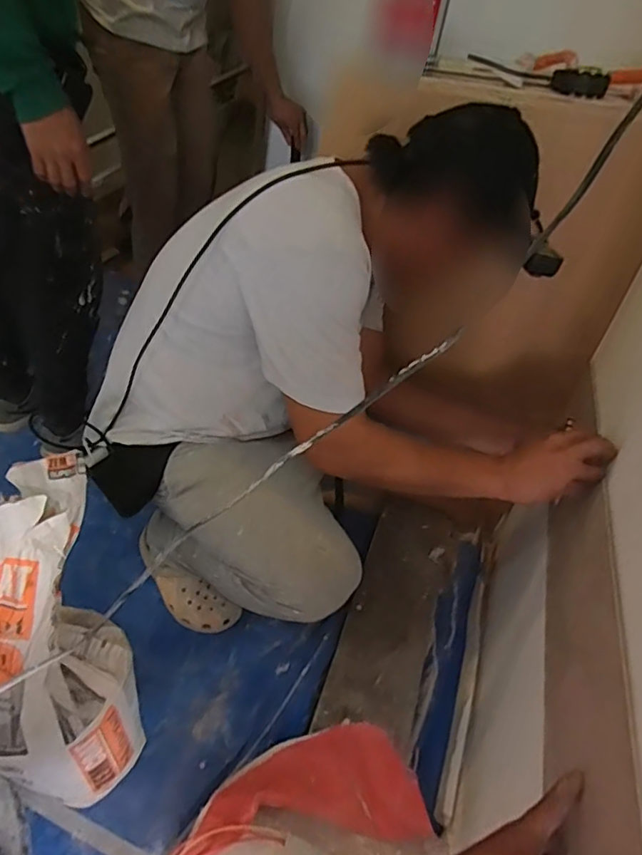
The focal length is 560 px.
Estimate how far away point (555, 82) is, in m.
0.826
